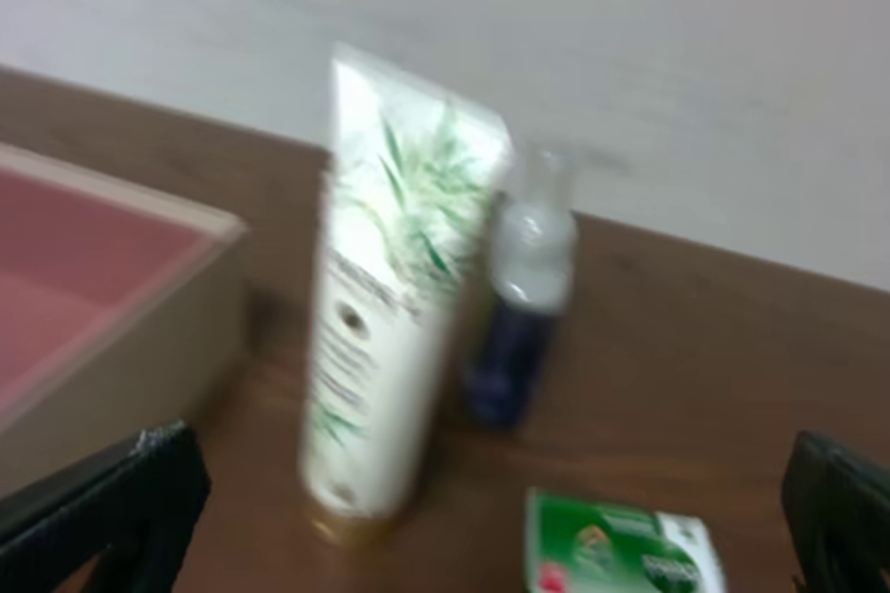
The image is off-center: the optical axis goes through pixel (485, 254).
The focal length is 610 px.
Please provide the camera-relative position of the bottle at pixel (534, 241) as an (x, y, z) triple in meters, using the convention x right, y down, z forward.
[0.025, -0.007, 0.305]
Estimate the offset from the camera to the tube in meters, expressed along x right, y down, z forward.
[-0.019, -0.033, 0.186]
